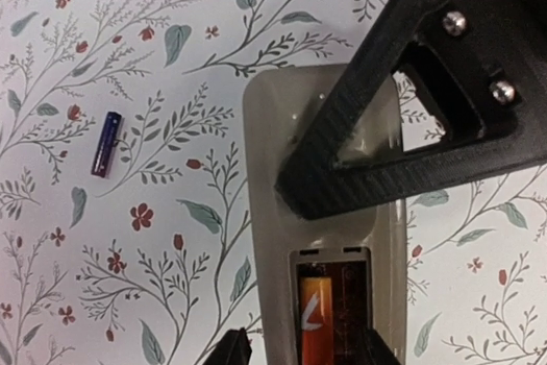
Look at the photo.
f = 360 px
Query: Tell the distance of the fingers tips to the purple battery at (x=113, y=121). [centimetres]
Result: 18.7 centimetres
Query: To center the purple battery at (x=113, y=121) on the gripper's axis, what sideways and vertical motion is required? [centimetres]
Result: 12.4 centimetres left, then 2.4 centimetres up
